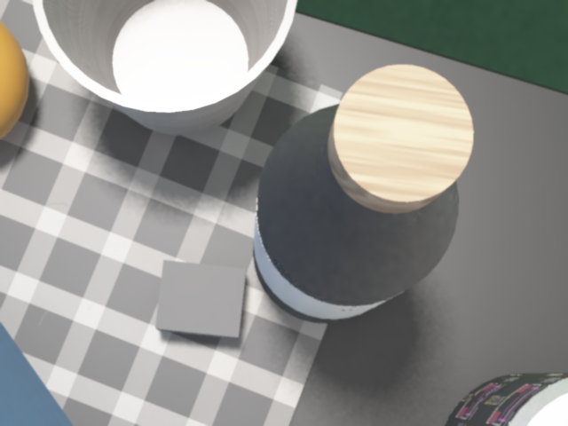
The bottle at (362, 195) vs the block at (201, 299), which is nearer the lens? the bottle
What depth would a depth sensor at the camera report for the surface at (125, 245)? 46.3 cm
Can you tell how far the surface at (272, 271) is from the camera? 36.3 cm
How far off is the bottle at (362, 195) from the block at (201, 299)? 20.8 cm
